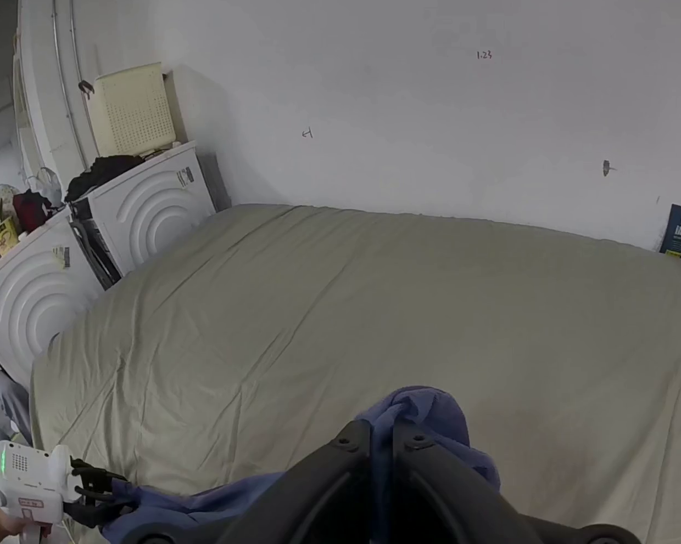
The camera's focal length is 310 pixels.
**Question:** Estimate how far from the lens the surface at [205, 79] is. A rough figure will do. Reply in plain English.
**Answer:** In this image, the depth of the surface at [205, 79] is roughly 122 cm.

**Question:** Check: the surface at [397, 67] nearer than 200 cm to camera?
**Answer:** Yep.

**Question:** Say the depth of the surface at [182, 342]. A rough figure will do. Reply in plain English.
**Answer:** From where the picture was taken, the surface at [182, 342] is about 62 cm away.

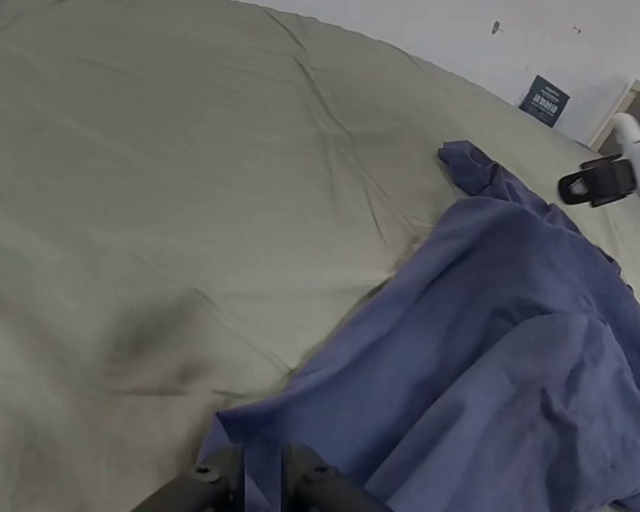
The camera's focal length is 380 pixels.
**Question:** Estimate how far from the lens the surface at [49, 348] is. A rough figure will do. Reply in plain English.
**Answer:** In this image, the depth of the surface at [49, 348] is roughly 15 cm.

**Question:** Check: the surface at [367, 411] nearer than 30 cm to camera?
**Answer:** Yep.

**Question:** Say the depth of the surface at [152, 306]. A rough figure will do. Reply in plain English.
**Answer:** From where the picture was taken, the surface at [152, 306] is about 19 cm away.

